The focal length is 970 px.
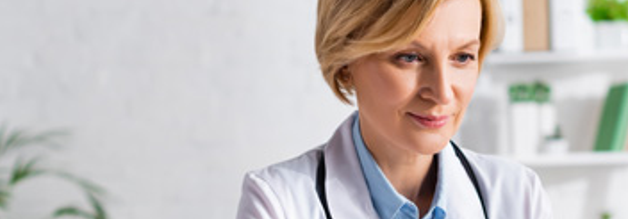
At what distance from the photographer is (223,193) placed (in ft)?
8.43

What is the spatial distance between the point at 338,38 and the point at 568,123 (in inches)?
68.0

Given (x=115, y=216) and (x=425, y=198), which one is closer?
(x=425, y=198)

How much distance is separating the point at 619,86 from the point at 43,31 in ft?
4.83

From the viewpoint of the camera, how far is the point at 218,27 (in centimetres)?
256

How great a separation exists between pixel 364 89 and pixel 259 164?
5.12ft

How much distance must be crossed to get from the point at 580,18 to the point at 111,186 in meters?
1.28

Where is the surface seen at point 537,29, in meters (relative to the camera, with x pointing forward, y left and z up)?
(2.40, -0.53, 0.19)

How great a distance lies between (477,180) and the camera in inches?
44.6

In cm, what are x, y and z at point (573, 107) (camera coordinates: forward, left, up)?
(261, -67, 0)

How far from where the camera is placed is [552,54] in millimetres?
2395

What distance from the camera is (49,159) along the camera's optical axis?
2.52m

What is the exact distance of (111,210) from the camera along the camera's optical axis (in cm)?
254

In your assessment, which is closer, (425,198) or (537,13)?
(425,198)

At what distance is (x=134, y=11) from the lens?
254 cm

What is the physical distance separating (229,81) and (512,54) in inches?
28.4

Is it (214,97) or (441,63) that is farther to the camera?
(214,97)

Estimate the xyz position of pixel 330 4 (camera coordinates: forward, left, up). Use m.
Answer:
(1.02, -0.02, 0.11)

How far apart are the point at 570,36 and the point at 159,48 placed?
1029 mm

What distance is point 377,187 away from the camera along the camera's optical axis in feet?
3.59

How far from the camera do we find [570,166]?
2621mm
